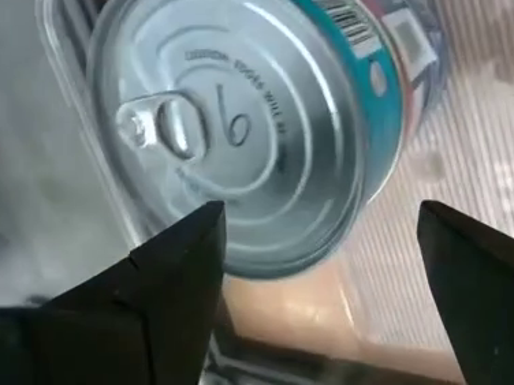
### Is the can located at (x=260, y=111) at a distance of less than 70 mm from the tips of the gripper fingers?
yes

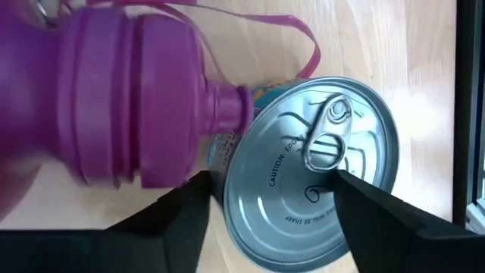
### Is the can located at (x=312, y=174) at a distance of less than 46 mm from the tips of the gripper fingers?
yes

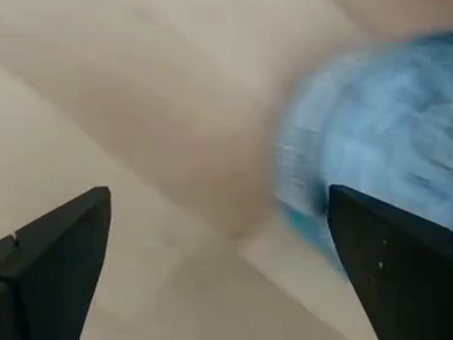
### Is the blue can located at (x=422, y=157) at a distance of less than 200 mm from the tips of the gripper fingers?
yes

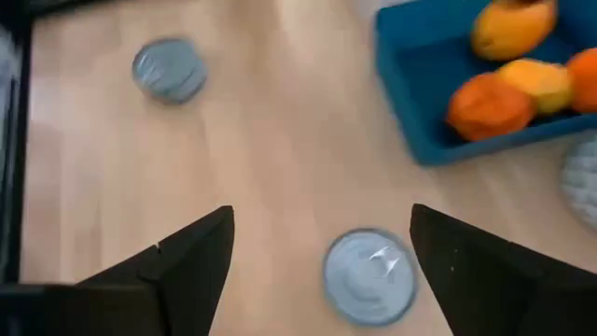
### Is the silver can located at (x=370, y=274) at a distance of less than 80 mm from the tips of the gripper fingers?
no

